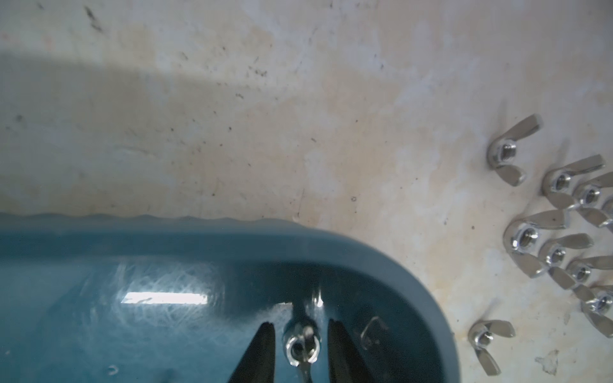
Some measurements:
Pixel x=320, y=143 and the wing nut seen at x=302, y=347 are 9.4 centimetres apart.
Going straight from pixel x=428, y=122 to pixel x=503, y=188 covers 6.4 centimetres.
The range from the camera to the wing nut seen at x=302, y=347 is 10.7 centimetres.
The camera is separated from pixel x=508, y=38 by 11.3 centimetres.
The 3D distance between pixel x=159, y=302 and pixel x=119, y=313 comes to 1.7 centimetres.
